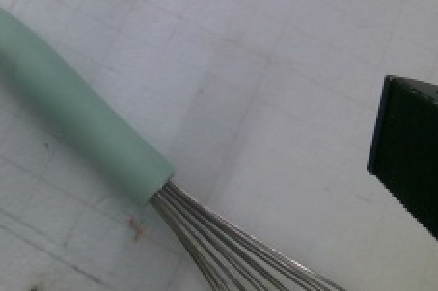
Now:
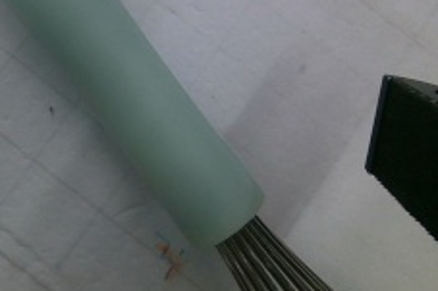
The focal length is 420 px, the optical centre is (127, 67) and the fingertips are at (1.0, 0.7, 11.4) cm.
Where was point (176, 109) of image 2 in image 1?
[116, 128]
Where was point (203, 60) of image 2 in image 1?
[136, 97]
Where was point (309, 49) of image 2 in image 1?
[203, 78]
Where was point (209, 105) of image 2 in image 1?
[144, 124]
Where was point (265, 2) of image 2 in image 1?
[170, 54]
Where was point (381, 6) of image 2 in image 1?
[244, 42]
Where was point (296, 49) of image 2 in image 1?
[195, 79]
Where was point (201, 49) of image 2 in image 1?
[134, 90]
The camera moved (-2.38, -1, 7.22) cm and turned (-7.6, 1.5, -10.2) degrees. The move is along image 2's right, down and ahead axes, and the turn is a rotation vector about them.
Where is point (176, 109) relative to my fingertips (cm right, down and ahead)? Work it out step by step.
Same point in image 1: (116, 128)
Lens distortion: small
Corrected for the turn = (116, 128) rotated by (7.6, -1.5, 10.2) degrees = (100, 68)
Parallax in x = 100 - 176 = -76 px
Pixels from centre = 100 - 127 = -27 px
Depth = (focal length · move right - pixels from centre · move ahead) / parallax = (420 · (-2.38) - (-27) · 7.22) / (-76) = (-999.6 - (-194.94)) / (-76) = -804.66 / (-76) = 10.6 cm
Right of the camera = (x - centre x) · depth / focal length = (176 - 127) · 10.6 / 420 = 1.2 cm
Down from the camera = (y - centre y) · depth / focal length = (109 - 67) · 10.6 / 420 = 1.1 cm
From the fingertips = (right, down, depth) - fingertips = (1.2, 1.1, 10.6) - (1.0, 0.7, 11.4) = (0.2, 0.4, -0.8) cm
Between the fingers? yes
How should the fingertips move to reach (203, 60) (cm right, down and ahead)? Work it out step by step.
Same point in image 1: (136, 97)
Lens distortion: small
Corrected for the turn = (136, 97) rotated by (7.6, -1.5, 10.2) degrees = (125, 42)
Parallax in x = 125 - 203 = -78 px
Pixels from centre = 125 - 127 = -2 px
Depth = (focal length · move right - pixels from centre · move ahead) / parallax = (420 · (-2.38) - (-2) · 7.22) / (-78) = (-999.6 - (-14.44)) / (-78) = -985.16 / (-78) = 12.6 cm
Right of the camera = (x - centre x) · depth / focal length = (203 - 127) · 12.6 / 420 = 2.3 cm
Down from the camera = (y - centre y) · depth / focal length = (60 - 67) · 12.6 / 420 = -0.2 cm
From the fingertips = (right, down, depth) - fingertips = (2.3, -0.2, 12.6) - (1.0, 0.7, 11.4) = (1.3, -0.9, 1.2) cm
Between the fingers? maybe
